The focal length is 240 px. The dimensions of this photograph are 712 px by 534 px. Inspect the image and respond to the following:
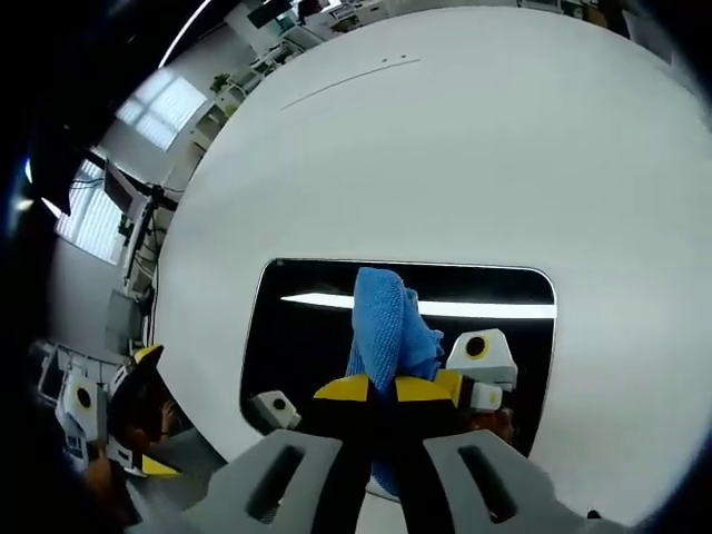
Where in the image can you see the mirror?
[300, 335]

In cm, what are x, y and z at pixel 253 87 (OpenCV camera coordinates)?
(-163.4, -257.8, 222.7)

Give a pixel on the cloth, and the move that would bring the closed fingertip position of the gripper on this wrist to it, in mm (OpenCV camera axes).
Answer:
[384,322], offset (-5, -32, -25)

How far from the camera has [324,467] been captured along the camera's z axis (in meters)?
0.044

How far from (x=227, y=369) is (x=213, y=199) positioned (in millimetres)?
332

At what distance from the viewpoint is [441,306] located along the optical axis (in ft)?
0.412

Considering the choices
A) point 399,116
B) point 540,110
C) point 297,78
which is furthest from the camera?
point 297,78

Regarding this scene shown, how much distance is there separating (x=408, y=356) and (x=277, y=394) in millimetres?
120

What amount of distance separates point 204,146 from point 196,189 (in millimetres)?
3860

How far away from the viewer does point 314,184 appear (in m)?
0.223

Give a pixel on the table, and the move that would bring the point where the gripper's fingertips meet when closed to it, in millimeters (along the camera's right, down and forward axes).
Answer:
(445, 144), offset (53, -162, 42)

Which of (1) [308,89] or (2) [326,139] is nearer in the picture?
(2) [326,139]

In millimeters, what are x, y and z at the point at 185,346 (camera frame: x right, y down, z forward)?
(-277, 115, 258)

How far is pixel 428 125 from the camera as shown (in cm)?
18.5

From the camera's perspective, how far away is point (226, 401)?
186 mm

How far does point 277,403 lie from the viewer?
0.499ft

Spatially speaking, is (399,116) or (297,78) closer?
(399,116)

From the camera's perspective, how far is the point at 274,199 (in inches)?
9.80

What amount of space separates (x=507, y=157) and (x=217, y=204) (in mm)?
428

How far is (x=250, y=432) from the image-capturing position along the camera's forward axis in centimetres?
16.1
